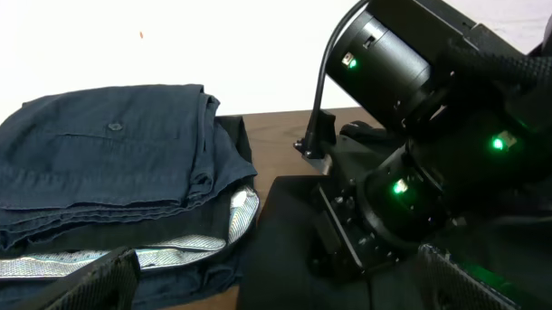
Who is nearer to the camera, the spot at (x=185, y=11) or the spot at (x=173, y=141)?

The spot at (x=173, y=141)

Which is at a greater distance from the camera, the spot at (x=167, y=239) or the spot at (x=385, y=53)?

The spot at (x=167, y=239)

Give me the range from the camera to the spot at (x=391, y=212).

18.4 cm

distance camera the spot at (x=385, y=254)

19.5 cm

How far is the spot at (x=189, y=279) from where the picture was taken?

25.9 cm

